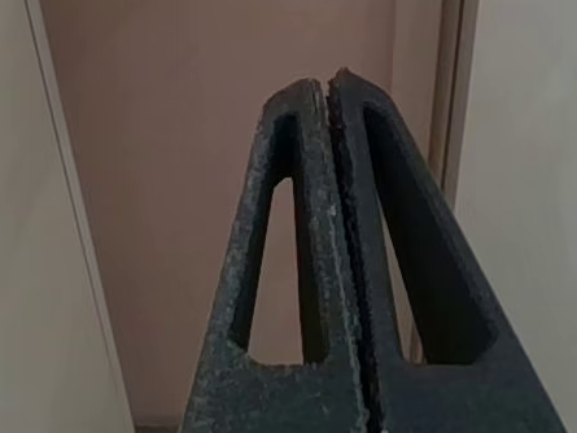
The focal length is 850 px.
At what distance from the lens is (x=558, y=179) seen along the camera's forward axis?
67.7 cm

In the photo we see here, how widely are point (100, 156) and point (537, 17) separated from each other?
1.267 ft

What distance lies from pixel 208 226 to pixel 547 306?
315 millimetres

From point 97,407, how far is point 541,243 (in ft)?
1.277

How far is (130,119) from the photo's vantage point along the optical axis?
71.5 cm

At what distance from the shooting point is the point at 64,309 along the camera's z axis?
0.596 meters

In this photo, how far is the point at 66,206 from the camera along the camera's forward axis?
0.604 meters

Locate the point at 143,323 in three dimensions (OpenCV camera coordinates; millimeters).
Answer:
(-153, 109, 879)

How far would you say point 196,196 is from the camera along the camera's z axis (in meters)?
0.765

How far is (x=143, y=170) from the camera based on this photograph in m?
0.750

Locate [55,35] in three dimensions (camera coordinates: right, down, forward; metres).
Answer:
(-0.192, -0.148, 0.668)

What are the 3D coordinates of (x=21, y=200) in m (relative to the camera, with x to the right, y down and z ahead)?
(-0.166, -0.010, 0.512)

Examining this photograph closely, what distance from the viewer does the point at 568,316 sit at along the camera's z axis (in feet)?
2.556

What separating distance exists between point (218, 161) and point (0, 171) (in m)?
0.280

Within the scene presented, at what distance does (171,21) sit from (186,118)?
0.302ft

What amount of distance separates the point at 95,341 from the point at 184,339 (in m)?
0.223

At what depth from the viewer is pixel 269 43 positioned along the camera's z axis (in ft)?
2.163

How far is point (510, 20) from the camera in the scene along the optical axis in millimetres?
585
